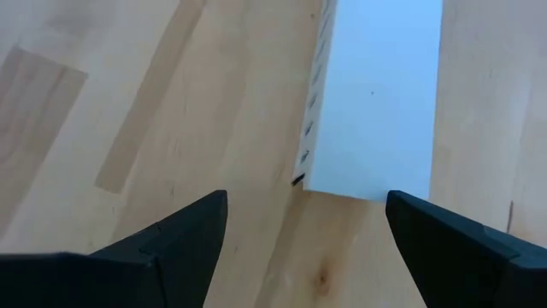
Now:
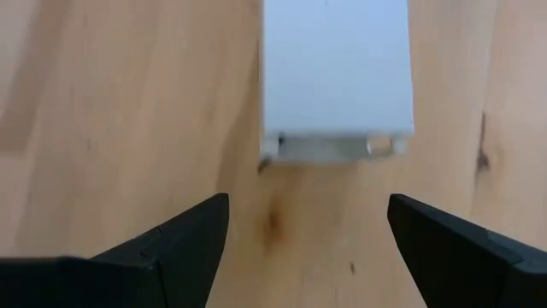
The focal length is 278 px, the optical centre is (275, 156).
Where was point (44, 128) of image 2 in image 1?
[140, 172]
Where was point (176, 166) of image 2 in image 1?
[245, 218]
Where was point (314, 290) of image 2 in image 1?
out of view
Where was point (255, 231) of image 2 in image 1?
[306, 285]
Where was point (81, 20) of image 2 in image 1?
[184, 86]
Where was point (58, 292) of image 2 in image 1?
on the gripper
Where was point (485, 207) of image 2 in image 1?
hidden
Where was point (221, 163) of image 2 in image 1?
[284, 220]
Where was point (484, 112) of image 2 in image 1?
[512, 201]
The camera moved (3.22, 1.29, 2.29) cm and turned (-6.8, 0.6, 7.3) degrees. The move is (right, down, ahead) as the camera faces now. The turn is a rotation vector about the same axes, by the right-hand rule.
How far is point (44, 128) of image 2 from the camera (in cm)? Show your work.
In image 1: (140, 172)
Lens distortion: small
With the camera's turn undone = (140, 172) rotated by (6.8, -0.6, -7.3) degrees = (138, 156)
Parallax in x = 138 − 44 = 94 px
Pixels from centre = 138 − 275 = -137 px
Depth = (focal length × move right − pixels from centre × move ahead) ÷ parallax = (278 × 3.22 − (-137) × 2.29) ÷ 94 = (895.16 − (-313.73)) ÷ 94 = 1208.89 ÷ 94 = 12.9 cm
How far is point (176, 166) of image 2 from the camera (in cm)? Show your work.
In image 1: (245, 218)
Lens distortion: small
With the camera's turn undone = (245, 218) rotated by (6.8, -0.6, -7.3) degrees = (249, 188)
Parallax in x = 249 − 176 = 73 px
Pixels from centre = 249 − 275 = -26 px
Depth = (focal length × move right − pixels from centre × move ahead) ÷ parallax = (278 × 3.22 − (-26) × 2.29) ÷ 73 = (895.16 − (-59.54)) ÷ 73 = 954.7 ÷ 73 = 13.1 cm
